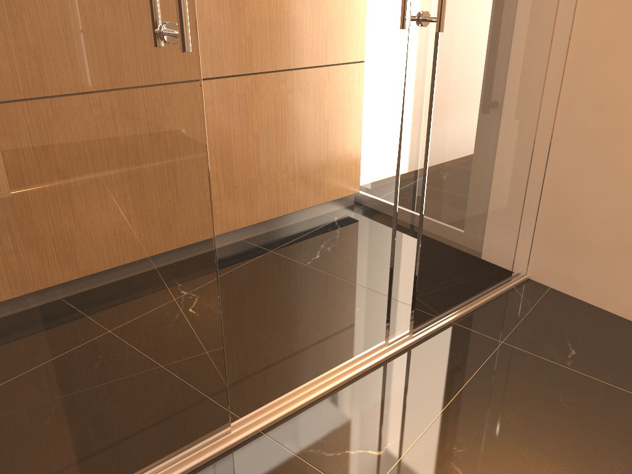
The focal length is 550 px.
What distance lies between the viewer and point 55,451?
1.40 meters

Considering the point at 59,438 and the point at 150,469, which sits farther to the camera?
the point at 150,469

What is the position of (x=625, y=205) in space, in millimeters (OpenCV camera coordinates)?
(1306, -134, 2309)

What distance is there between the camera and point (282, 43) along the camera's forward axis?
285 centimetres

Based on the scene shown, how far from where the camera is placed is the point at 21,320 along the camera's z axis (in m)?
1.23

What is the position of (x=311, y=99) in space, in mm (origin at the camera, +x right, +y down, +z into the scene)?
(-23, -778, 3101)

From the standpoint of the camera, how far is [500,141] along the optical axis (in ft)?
7.24

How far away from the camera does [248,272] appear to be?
2.82m

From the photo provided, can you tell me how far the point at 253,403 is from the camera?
1.94m

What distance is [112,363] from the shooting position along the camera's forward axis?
1418 mm

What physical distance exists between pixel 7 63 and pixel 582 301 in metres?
2.47

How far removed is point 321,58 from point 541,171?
52.5 inches

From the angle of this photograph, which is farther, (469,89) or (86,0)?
(469,89)

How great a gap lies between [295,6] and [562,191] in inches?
63.6

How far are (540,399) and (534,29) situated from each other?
4.54ft

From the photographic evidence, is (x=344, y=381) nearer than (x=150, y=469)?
No

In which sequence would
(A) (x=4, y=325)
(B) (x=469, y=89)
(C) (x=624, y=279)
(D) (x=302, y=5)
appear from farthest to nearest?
(D) (x=302, y=5)
(C) (x=624, y=279)
(B) (x=469, y=89)
(A) (x=4, y=325)

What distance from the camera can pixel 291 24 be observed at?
9.36ft

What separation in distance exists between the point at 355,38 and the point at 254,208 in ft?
3.75

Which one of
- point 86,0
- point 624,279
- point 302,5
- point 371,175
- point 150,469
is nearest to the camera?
point 86,0

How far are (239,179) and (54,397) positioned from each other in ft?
5.84

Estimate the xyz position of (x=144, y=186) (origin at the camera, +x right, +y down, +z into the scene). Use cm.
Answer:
(-41, -12, 131)

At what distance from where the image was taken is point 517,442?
1779 mm
